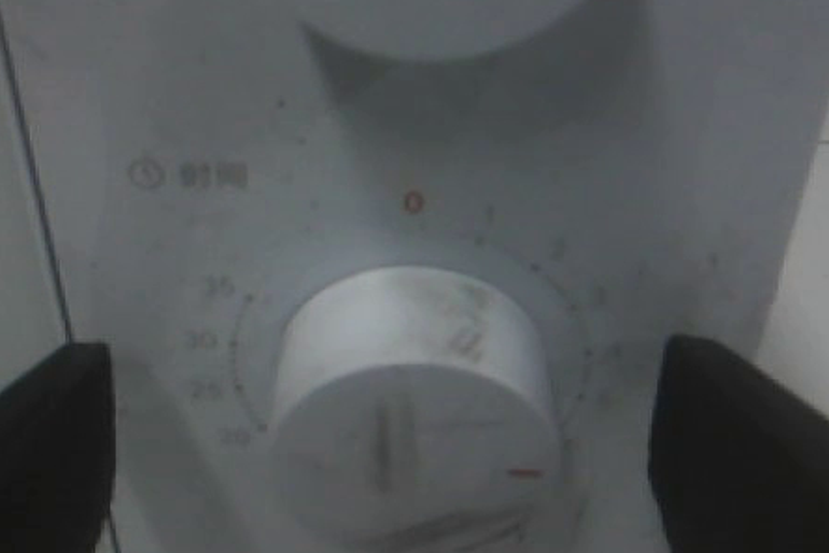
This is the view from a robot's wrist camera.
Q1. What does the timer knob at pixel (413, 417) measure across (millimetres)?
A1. 35 mm wide.

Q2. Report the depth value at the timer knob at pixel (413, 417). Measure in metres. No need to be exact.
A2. It's 0.11 m away.

